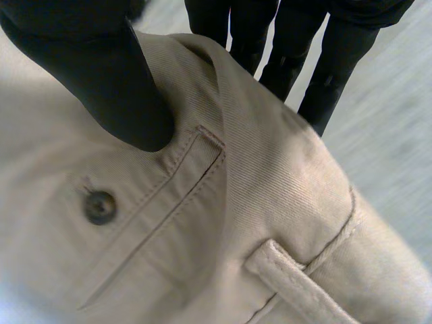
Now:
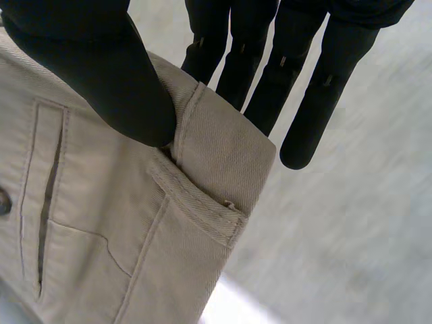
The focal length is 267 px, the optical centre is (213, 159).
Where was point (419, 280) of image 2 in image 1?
out of view
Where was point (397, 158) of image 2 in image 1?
out of view
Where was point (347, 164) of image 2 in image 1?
[412, 198]
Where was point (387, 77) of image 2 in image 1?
out of view
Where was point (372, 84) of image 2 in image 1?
out of view
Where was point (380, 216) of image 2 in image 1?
out of view
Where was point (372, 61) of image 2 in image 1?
out of view
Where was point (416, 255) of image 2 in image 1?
out of view
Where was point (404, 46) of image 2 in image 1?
out of view
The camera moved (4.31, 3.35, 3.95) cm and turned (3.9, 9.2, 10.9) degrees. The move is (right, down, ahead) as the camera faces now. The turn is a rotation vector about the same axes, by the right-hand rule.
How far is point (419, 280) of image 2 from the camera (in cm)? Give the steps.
Match in image 1: out of view, so can't triangulate
Depth: about 43.9 cm
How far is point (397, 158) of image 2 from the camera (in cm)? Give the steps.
Match in image 1: out of view, so can't triangulate
Depth: about 46.4 cm
